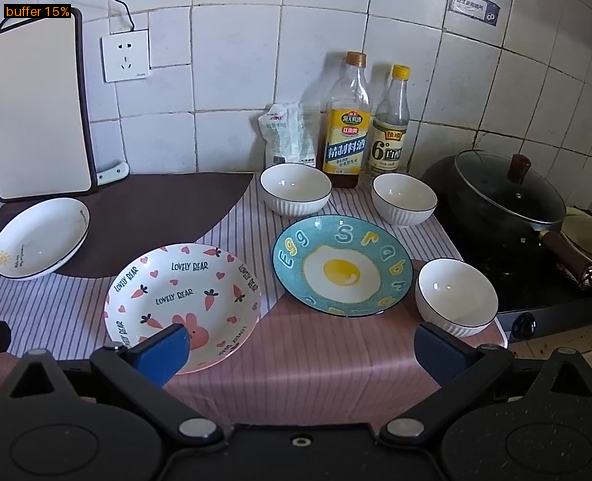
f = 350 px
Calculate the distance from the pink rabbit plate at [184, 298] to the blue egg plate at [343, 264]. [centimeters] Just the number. 23.3
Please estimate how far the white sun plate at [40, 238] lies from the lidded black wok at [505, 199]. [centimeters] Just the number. 80.7
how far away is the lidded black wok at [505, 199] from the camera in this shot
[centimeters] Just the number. 52.2
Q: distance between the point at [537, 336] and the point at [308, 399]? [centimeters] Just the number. 50.1
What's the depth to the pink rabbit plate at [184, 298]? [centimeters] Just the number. 44.0
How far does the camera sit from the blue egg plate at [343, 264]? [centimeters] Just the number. 51.6
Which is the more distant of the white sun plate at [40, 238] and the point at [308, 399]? white sun plate at [40, 238]
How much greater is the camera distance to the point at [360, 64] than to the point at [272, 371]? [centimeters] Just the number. 15.3
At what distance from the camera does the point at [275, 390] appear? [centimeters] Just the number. 38.9
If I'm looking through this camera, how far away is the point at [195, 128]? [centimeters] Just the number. 63.5
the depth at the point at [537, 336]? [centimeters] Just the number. 56.9
